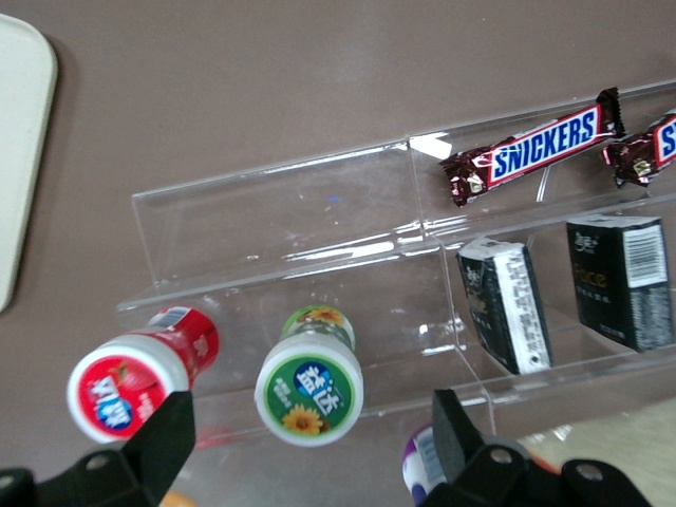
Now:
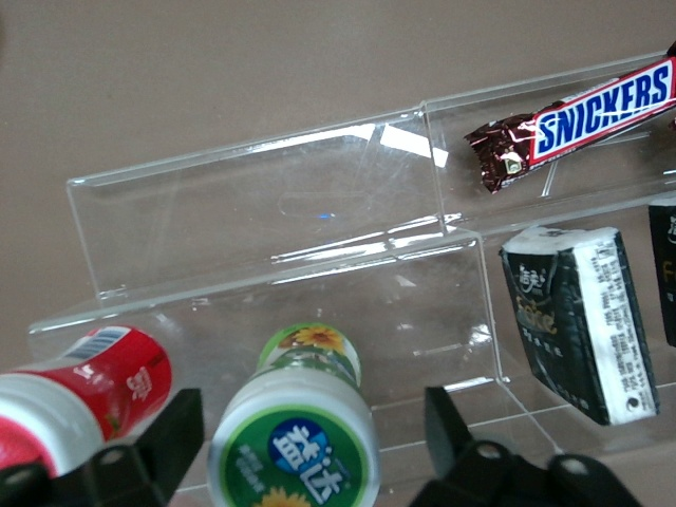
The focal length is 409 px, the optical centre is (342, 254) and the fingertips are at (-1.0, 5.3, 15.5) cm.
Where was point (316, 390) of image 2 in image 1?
[323, 346]
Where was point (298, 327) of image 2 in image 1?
[310, 308]
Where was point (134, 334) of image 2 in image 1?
[193, 312]
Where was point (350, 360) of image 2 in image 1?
[346, 331]
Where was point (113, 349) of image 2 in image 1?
[183, 322]
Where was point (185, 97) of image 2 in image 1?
[219, 128]
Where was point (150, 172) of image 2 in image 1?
[193, 189]
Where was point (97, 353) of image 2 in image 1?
[174, 324]
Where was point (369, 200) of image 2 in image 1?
[365, 210]
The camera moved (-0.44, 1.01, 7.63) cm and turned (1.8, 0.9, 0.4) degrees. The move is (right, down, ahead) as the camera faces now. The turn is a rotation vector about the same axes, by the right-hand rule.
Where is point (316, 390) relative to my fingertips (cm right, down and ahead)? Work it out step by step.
In image 1: (323, 346)
Lens distortion: small
Without the rotation = (323, 346) rotated by (-1.8, -0.9, -0.4) degrees = (317, 360)
Shift in y = 360 - 390 = -30 px
Pixels from centre = 360 - 254 = 106 px
Depth = (focal length * move down - pixels from centre * move ahead) / shift = (409 * 1.01 - 106 * 7.63) / (-30) = (413.09 - 808.78) / (-30) = -395.69 / (-30) = 13.2 cm
Right of the camera = (x - centre x) * depth / focal length = (316 - 342) * 13.2 / 409 = -0.8 cm
Down from the camera = (y - centre y) * depth / focal length = (390 - 254) * 13.2 / 409 = 4.4 cm
Offset = (right, down, depth) - fingertips = (-0.8, 4.4, 13.2) - (-1.0, 5.3, 15.5) = (0.2, -0.9, -2.3) cm
Would the fingertips close on that exact spot? maybe
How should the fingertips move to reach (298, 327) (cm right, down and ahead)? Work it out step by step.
In image 1: (310, 308)
Lens distortion: small
Without the rotation = (310, 308) rotated by (-1.8, -0.9, -0.4) degrees = (304, 321)
Shift in x = 304 - 298 = 6 px, too small to triangulate
Estimated depth: about 20.1 cm
Right of the camera = (x - centre x) * depth / focal length = (298 - 342) * 20.1 / 409 = -2.2 cm
Down from the camera = (y - centre y) * depth / focal length = (327 - 254) * 20.1 / 409 = 3.6 cm
Offset = (right, down, depth) - fingertips = (-2.2, 3.6, 20.1) - (-1.0, 5.3, 15.5) = (-1.2, -1.7, 4.6) cm
Would the fingertips close on that exact spot? no
